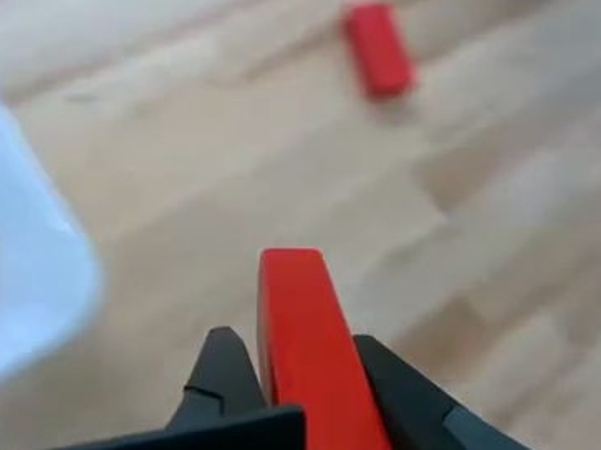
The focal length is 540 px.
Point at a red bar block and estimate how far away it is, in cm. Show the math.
Pixel: (375, 42)
Opposite edges: (362, 5), (394, 95)
Span in pixels = √((394 − 362)² + (95 − 5)²) = 96 px
Real span ≈ 6.1 cm
Depth = focal length × real span ÷ span in pixels = 540 × 6.1 ÷ 96 = 34.3 cm
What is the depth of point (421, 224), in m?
0.339
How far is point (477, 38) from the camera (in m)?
0.382
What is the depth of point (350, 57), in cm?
34.6
